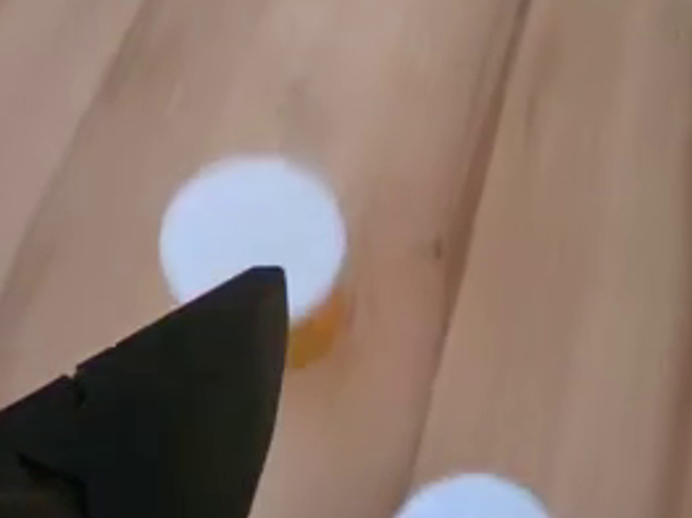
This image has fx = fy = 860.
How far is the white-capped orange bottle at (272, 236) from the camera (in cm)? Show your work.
True size ~ 4.5 cm
Opposite edges: (165, 216), (345, 251)
Size in pixels = sqrt((345 - 165)**2 + (251 - 216)**2) = 183 px
Distance from the camera = focal length * true size / size in pixels = 860 * 4.5 / 183 = 21.1 cm
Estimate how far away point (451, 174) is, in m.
0.294
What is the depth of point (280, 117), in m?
0.299
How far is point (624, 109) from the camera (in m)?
0.311
